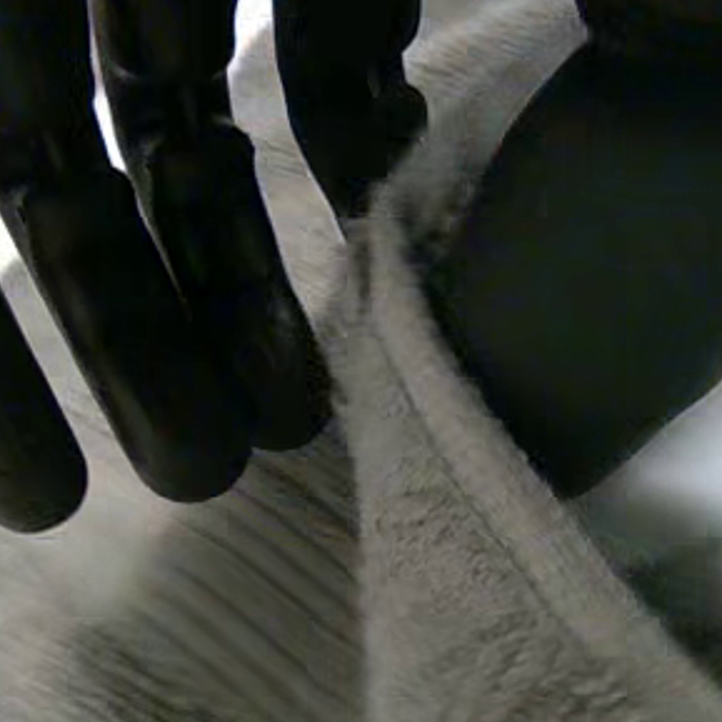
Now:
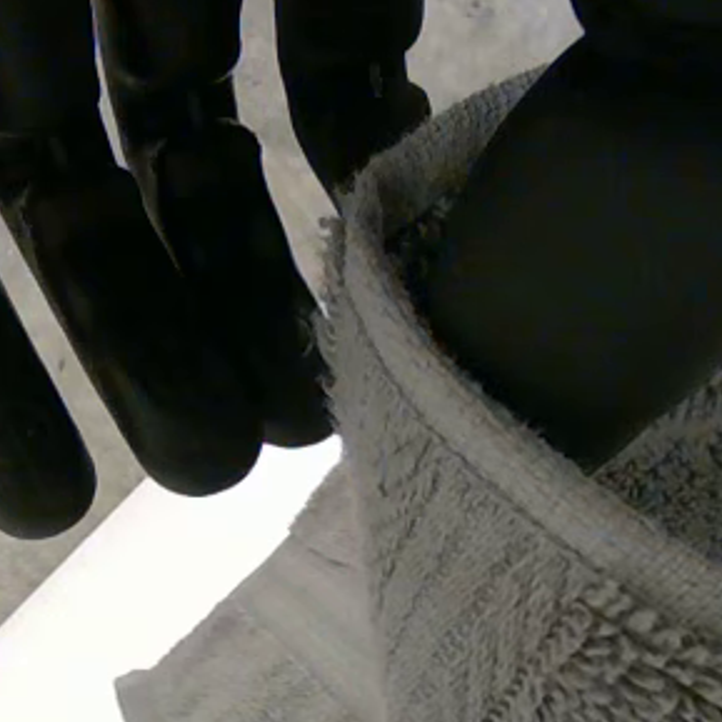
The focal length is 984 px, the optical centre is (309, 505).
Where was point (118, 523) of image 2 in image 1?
out of view
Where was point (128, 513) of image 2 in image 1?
out of view
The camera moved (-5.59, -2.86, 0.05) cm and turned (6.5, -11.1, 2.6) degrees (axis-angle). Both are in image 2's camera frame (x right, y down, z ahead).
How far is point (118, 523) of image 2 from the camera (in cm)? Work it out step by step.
In image 1: out of view, so can't triangulate
Depth by eye ≈ 68.4 cm
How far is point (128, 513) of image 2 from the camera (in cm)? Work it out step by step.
In image 1: out of view, so can't triangulate
Depth by eye ≈ 68.5 cm
